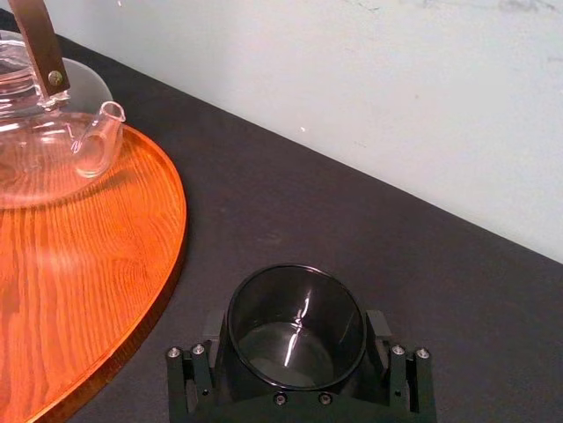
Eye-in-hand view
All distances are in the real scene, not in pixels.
What's the as-the-crow-flies distance from point (x=549, y=320) to point (x=26, y=196)? Reply in plain English.
distance from point (x=549, y=320) to point (x=26, y=196) is roughly 393mm
Which lies at a shorter distance from the camera: point (x=70, y=156) or point (x=280, y=357)? Reply in plain English.
Of point (x=70, y=156) and point (x=280, y=357), the camera is closer to point (x=280, y=357).
Looking at this photo, what's the depth of point (x=129, y=193)? Reply in plain English.
The range from the camera to point (x=129, y=193) is 293mm.
Could you work out the distance between point (x=280, y=357) and point (x=76, y=141)? Reply in plain English.
Between point (x=280, y=357) and point (x=76, y=141), the distance is 207mm.
Report the depth value at point (x=549, y=320). Reply in plain English.
From where the picture was taken, point (x=549, y=320) is about 253mm away.
Next: depth of point (x=526, y=180) minus depth of point (x=76, y=141). Reply in plain English.
Compared with point (x=76, y=141), point (x=526, y=180) is farther from the lens by 43mm.
